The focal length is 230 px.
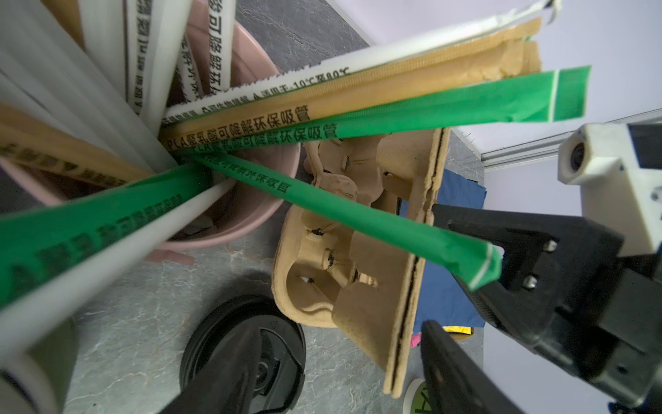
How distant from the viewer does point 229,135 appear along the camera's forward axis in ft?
0.381

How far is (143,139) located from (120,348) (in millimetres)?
131

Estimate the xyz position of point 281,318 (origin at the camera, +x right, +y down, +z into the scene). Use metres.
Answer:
(-0.041, 0.083, 0.181)

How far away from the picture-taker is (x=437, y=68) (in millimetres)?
81

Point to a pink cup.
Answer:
(251, 208)

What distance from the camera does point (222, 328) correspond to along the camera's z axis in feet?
0.530

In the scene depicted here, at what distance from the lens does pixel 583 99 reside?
71 millimetres

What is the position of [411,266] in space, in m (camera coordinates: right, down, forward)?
(0.039, 0.029, 0.117)

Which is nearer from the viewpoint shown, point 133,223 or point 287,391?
point 133,223

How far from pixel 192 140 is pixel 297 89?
0.225ft

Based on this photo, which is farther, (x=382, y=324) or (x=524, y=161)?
(x=524, y=161)

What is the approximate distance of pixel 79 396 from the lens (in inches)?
5.43

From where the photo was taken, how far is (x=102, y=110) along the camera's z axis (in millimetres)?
94

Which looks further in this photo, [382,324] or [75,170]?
[382,324]

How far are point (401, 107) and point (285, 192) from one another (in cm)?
5.5

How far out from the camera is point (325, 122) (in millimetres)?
100

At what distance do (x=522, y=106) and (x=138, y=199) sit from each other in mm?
127

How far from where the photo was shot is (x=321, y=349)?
24.3 cm
